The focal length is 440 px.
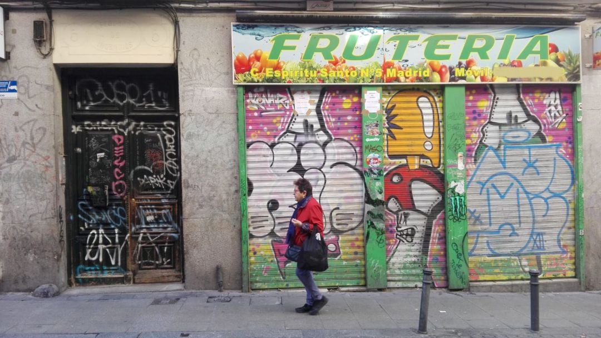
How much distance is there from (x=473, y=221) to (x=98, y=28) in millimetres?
6946

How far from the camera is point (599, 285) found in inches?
302

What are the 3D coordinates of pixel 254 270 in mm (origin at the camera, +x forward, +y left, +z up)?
(7312, 755, -1666)

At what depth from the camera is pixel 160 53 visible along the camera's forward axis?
7207 millimetres

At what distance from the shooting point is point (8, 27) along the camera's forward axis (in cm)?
702

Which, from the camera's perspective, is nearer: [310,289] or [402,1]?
[310,289]

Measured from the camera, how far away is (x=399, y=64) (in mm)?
7340

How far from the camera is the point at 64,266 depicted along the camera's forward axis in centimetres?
732

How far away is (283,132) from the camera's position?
738 cm

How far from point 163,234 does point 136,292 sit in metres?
1.03

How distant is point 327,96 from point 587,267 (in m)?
5.35

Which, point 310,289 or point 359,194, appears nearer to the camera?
point 310,289

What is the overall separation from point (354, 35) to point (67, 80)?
488 cm

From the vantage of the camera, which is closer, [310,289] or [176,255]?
[310,289]

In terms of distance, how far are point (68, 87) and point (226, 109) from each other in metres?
2.77

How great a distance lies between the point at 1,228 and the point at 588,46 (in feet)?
33.3

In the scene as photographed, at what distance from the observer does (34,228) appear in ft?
23.2

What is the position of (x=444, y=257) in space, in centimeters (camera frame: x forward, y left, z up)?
(755, -245, -150)

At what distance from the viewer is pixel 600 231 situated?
767 cm

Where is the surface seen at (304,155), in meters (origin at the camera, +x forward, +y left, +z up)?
(7.40, -0.07, 0.22)

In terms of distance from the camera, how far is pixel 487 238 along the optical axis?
757cm
